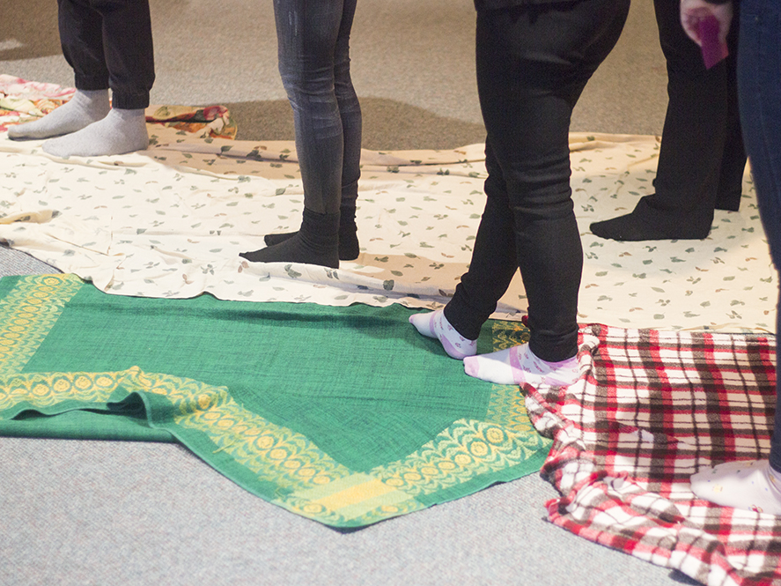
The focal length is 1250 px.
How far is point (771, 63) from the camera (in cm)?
163.8
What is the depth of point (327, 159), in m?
2.425
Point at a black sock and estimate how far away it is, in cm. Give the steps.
Position in the image: (655, 225)
Edge pixels: (589, 227), (713, 219)
Apparent size = √((713 - 589)² + (227 - 219)²) = 124 px
Real size ≈ 28.0 cm
Depth = focal length · real size / apparent size = 1250 · 28.0 / 124 = 282.3 cm
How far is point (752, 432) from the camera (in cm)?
209.1
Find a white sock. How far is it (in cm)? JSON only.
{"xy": [758, 489], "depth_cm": 189.6}
